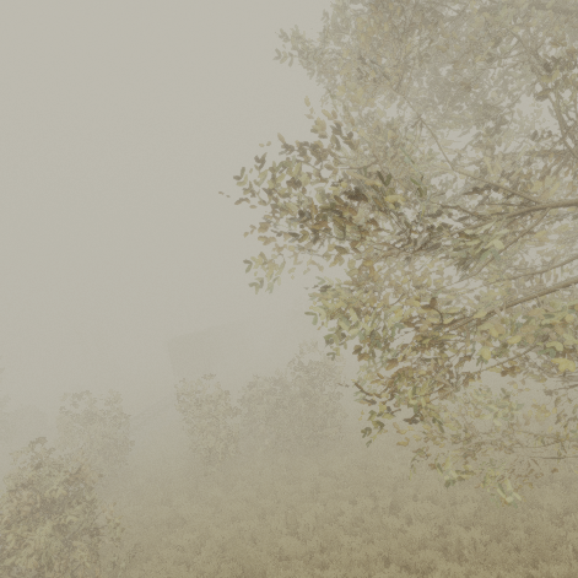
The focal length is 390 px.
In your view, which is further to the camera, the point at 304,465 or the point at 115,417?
the point at 115,417

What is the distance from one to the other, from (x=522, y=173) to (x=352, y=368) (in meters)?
27.4

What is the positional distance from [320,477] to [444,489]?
13.1 feet

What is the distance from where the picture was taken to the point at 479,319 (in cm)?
497

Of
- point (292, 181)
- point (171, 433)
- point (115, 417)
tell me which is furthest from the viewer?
point (171, 433)

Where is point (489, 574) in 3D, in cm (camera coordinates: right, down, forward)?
(403, 585, 782)

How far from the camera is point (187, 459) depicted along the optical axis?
58.6ft

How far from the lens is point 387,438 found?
641 inches

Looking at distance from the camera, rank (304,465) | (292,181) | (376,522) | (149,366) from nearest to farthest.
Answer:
(292,181) → (376,522) → (304,465) → (149,366)

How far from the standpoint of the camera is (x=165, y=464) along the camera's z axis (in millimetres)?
18415

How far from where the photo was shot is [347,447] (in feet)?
55.5

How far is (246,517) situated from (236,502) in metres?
0.82

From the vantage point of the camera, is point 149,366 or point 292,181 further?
point 149,366

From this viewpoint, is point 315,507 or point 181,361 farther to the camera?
point 181,361

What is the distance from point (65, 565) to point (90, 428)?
27.2 ft

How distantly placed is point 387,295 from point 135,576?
10.9 metres

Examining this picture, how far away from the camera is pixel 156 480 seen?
16.6m

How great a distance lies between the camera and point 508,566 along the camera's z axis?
321 inches

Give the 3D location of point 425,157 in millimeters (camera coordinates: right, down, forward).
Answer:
(1949, -1864, 6084)

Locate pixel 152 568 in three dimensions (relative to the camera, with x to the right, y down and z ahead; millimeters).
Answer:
(-3744, 7695, 9863)

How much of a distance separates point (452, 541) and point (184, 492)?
911 centimetres

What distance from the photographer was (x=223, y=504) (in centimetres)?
1303

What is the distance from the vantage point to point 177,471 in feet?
52.9
